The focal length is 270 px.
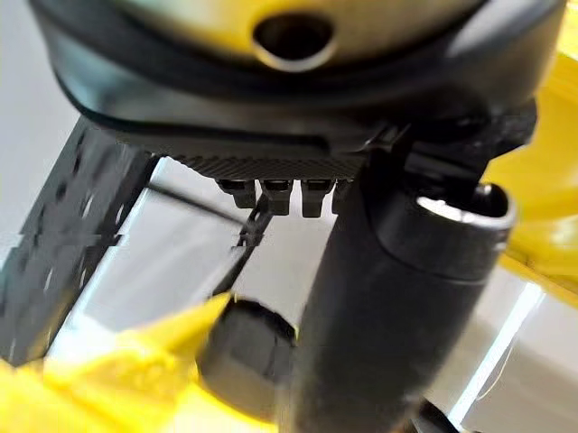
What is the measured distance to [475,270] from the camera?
2.56 inches

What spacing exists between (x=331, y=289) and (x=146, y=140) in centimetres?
6.2

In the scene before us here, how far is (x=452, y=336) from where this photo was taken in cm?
7.4

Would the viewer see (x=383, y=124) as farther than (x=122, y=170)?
No

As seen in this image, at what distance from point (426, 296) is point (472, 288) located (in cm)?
1.1

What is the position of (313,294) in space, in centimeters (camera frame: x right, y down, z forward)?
(0.5, 2.2, 9.1)

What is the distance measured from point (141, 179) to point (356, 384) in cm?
21.4

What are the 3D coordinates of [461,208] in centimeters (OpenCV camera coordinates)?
(3.7, -0.5, 6.3)

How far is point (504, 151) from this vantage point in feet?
0.197

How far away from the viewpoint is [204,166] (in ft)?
0.265

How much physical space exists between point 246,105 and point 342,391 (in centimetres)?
8.9

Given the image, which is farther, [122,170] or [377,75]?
[122,170]

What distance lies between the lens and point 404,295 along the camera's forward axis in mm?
72

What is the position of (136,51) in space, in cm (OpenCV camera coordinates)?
(-2.6, -2.9, 4.4)

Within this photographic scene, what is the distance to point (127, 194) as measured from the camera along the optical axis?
21.6 cm

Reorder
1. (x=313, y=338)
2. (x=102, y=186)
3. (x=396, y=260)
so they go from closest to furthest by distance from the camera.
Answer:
(x=396, y=260)
(x=313, y=338)
(x=102, y=186)

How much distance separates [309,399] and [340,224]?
65mm

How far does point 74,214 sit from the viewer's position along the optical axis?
213mm

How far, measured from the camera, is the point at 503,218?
61 mm

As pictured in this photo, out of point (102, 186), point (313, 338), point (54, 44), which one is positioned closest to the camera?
point (54, 44)

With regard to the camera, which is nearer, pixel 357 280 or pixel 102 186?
pixel 357 280

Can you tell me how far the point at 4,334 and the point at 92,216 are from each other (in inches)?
4.38

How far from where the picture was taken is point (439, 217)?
61mm
